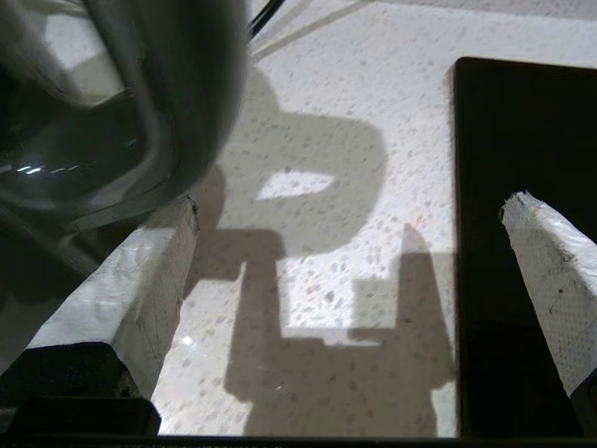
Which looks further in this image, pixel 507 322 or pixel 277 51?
pixel 277 51

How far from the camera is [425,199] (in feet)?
0.644

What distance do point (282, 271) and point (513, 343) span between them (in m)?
0.101

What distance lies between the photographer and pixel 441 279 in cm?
17.6

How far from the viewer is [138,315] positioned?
84 millimetres

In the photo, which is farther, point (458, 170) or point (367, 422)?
point (458, 170)

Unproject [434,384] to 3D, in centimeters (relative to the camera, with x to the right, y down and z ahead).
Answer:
(5.3, 6.3, 15.5)

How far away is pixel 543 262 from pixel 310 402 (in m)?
0.100

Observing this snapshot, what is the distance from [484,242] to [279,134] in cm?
11.7

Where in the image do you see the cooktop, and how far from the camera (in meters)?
(570, 156), 0.204 meters

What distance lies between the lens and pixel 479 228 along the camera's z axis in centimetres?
18.4

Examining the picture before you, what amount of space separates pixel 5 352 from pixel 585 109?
30.6 centimetres

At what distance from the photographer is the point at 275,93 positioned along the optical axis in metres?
0.235

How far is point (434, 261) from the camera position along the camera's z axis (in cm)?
18.0

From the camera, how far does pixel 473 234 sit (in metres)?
0.183

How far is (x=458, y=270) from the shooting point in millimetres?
178

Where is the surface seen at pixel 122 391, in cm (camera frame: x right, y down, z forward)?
(-3.3, 3.2, 7.7)

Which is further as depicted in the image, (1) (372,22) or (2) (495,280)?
(1) (372,22)
